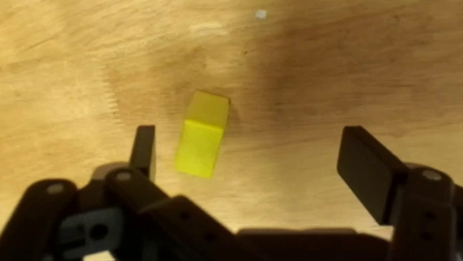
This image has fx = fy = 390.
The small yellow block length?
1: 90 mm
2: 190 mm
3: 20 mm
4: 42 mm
4: 42 mm
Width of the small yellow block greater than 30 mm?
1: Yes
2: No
2: No
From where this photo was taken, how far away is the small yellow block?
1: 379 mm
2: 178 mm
2: 178 mm
